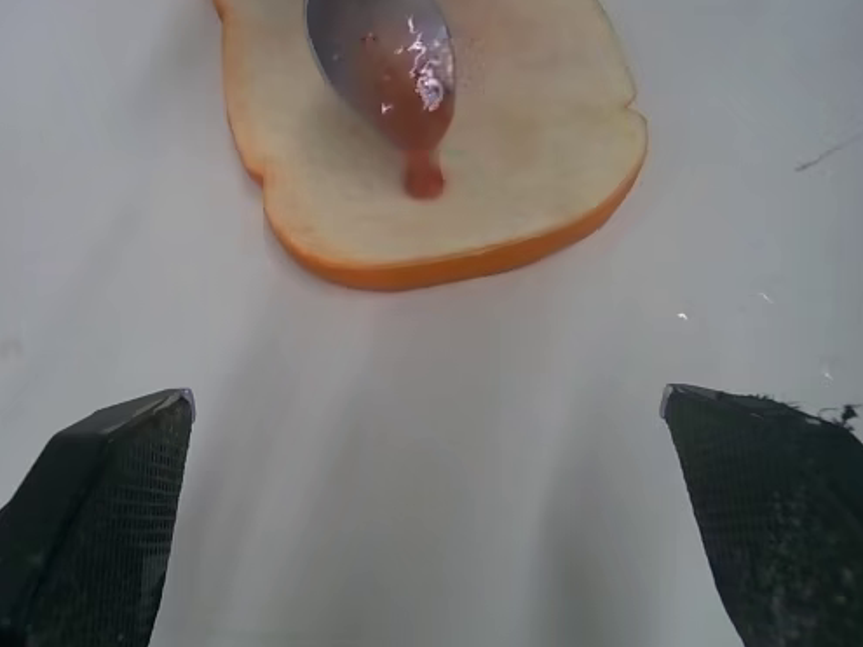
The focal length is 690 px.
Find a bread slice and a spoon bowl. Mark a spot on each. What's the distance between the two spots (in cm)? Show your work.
Bread slice: pixel (513, 136), depth ≈ 16.5 cm
Spoon bowl: pixel (379, 32), depth ≈ 14.3 cm
Gap in the image plane ≈ 3.6 cm
Depth gap = 16.5 - 14.3 = 2.2 cm
Distance = √(gap in the image plane² + depth gap²) = √(3.6² + 2.2²) = 4.2 cm
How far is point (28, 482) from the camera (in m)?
0.070
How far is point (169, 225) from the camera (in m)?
0.176
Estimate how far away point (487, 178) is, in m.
0.161
